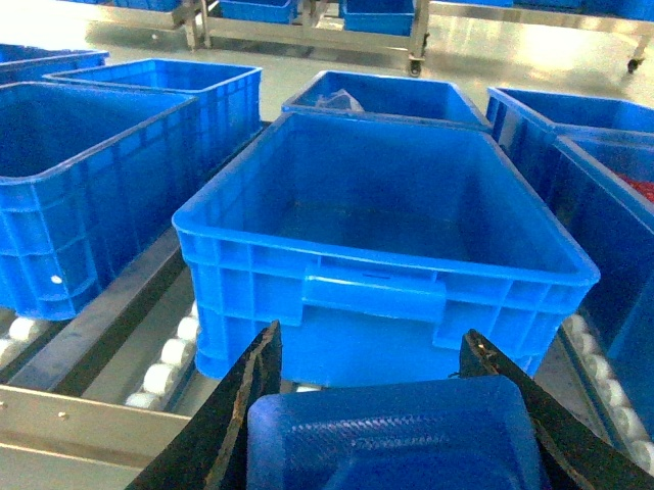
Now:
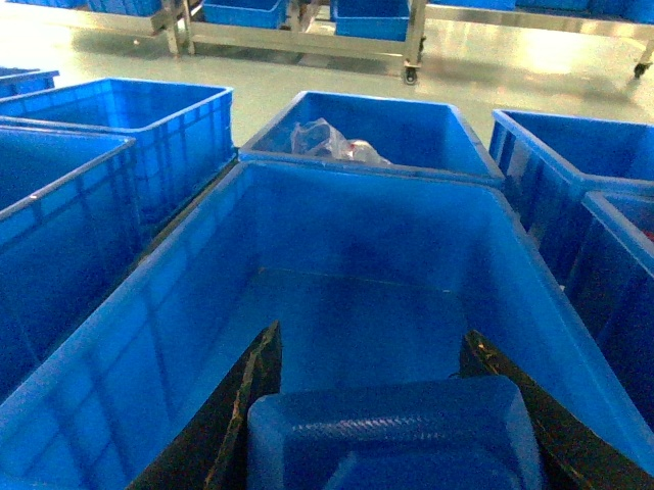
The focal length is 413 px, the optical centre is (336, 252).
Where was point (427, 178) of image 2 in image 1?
[431, 125]
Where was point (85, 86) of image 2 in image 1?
[135, 64]
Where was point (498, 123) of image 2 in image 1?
[492, 97]
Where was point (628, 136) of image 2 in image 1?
[607, 108]
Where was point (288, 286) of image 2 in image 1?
[319, 214]
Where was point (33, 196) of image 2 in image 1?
[139, 125]
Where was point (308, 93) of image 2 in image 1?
[327, 72]
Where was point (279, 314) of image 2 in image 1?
[314, 231]
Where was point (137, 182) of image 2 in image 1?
[196, 133]
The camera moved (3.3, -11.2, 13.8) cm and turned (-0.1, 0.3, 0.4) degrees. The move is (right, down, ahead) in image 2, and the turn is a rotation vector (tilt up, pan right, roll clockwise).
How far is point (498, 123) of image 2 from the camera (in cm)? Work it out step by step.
In image 1: (492, 97)
Lens distortion: small
With the camera's turn undone = (492, 97) rotated by (0.1, -0.3, -0.4) degrees = (489, 95)
Shift in y = 95 - 123 = -28 px
Pixels from centre = 95 - 252 = -157 px
Depth = (focal length · move down - pixels from centre · move ahead) / shift = (413 · (-11.2) - (-157) · 13.8) / (-28) = (-4625.6 - (-2166.6)) / (-28) = -2459 / (-28) = 87.8 cm
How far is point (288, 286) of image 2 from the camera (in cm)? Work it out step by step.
In image 1: (319, 214)
Lens distortion: small
With the camera's turn undone = (319, 214) rotated by (0.1, -0.3, -0.4) degrees = (317, 213)
Shift in y = 213 - 286 = -73 px
Pixels from centre = 213 - 252 = -39 px
Depth = (focal length · move down - pixels from centre · move ahead) / shift = (413 · (-11.2) - (-39) · 13.8) / (-73) = (-4625.6 - (-538.2)) / (-73) = -4087.4 / (-73) = 56.0 cm
